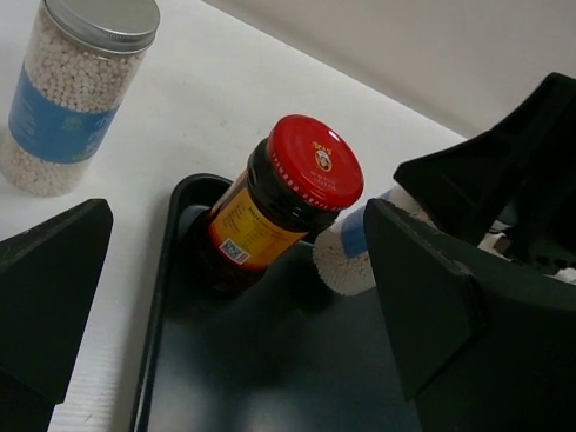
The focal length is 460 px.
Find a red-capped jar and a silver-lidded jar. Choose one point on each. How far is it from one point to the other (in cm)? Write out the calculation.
Red-capped jar: pixel (301, 175), depth ~ 25.1 cm
Silver-lidded jar: pixel (98, 19), depth ~ 22.0 cm
Difference in the image plane ~ 12.7 cm
Depth difference = 25.1 - 22.0 = 3.1 cm
Straight-line distance = sqrt(difference in the image plane**2 + depth difference**2) = sqrt(12.7**2 + 3.1**2) = 13.1 cm
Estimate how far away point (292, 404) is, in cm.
31.4
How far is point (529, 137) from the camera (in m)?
0.222
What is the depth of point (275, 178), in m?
0.257
